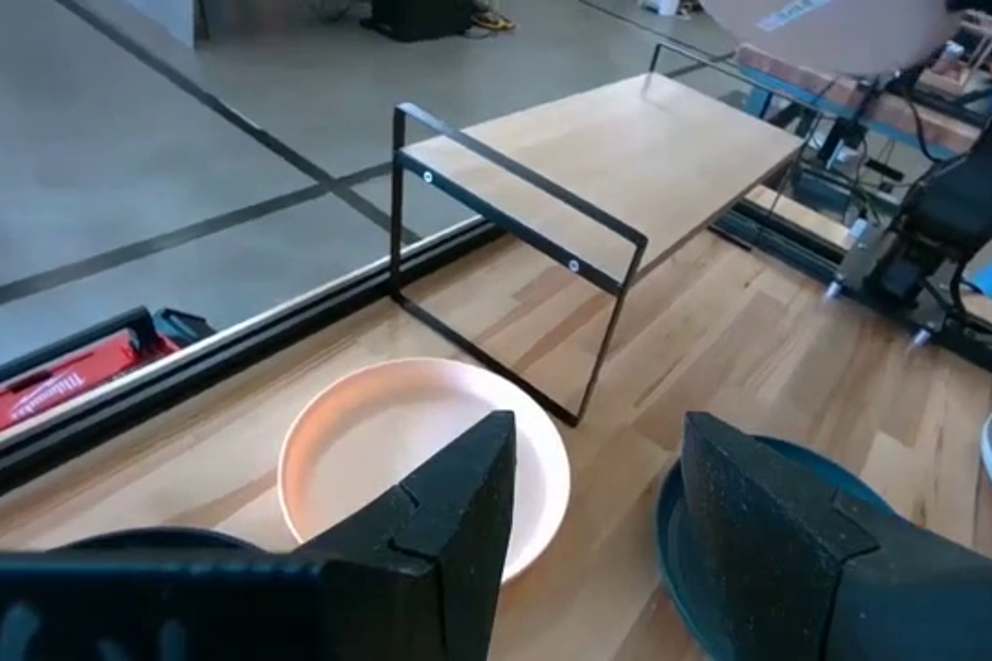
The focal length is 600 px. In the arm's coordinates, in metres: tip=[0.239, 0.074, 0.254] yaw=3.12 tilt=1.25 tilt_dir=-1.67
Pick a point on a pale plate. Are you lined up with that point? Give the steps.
Pale plate: at (384, 419)
Going straight down, the gripper lands: below the picture
Error right in the picture ≈ -0.080 m
Error up in the picture ≈ 0.224 m
Picture right, in the arm's axes = (cos(yaw), sin(yaw)) = (cos(3.12), sin(3.12)) = (-1.000, 0.022)
Picture up, in the arm's axes = (-sin(yaw), cos(yaw)) = (-0.022, -1.000)
Move = error right × picture right + error up × picture up = -0.080 × (-1.000, 0.022) + 0.224 × (-0.022, -1.000) = (0.075, -0.226) m
New position = tip + move = (0.239, 0.074) + (0.075, -0.226) = (0.314, -0.152) m
Distance to move = √(0.075² + (-0.226)²) = 0.238 m
Lined up (within 0.02 m)? 0.238 ≥ 0.02, so no
